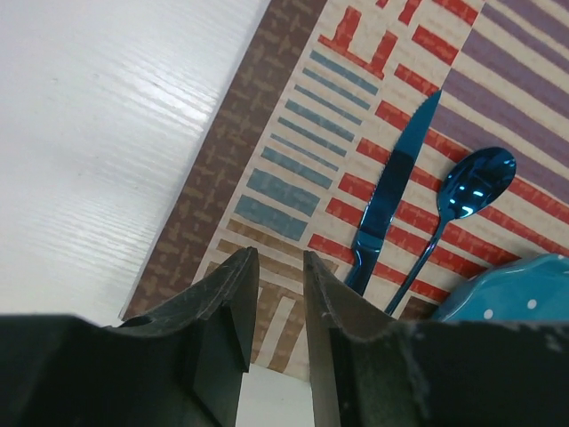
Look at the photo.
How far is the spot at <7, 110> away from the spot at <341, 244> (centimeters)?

Around 20.3 cm

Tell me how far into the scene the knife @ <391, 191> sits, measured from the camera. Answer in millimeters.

Around 226 mm

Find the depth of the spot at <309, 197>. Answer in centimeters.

Around 21.9 cm

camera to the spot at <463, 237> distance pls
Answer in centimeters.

Around 24.4 cm

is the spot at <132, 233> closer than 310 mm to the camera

Yes

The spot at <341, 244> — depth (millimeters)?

Around 229 mm

